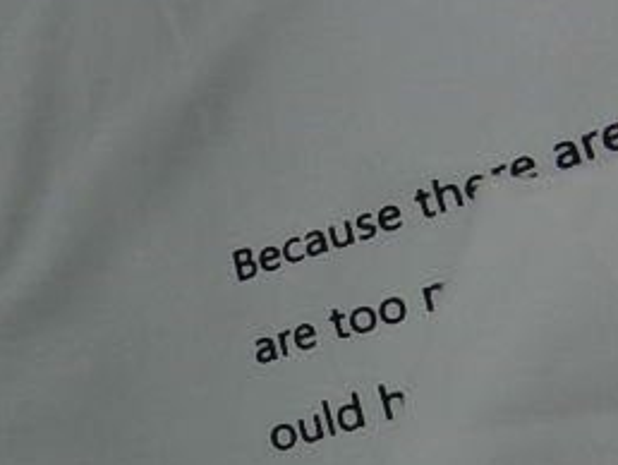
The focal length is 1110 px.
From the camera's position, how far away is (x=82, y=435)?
0.967 ft

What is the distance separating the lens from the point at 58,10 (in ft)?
1.08

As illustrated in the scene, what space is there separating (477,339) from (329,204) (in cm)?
7.4

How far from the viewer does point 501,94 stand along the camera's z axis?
0.28 m

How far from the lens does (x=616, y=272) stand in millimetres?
234

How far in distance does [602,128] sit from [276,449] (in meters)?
0.11

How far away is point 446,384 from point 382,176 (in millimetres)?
79

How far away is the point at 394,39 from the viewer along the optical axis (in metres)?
0.29

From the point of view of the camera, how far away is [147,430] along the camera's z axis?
0.949ft

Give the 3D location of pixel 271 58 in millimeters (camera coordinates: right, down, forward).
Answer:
(-10, -47, 304)

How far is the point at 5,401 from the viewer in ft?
1.00

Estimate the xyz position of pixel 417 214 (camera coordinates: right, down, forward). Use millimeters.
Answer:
(27, -4, 281)

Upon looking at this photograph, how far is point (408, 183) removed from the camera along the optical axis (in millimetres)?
284

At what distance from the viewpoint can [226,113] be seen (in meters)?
0.30

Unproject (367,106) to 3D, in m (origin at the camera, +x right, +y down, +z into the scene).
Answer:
(0.015, -0.032, 0.292)
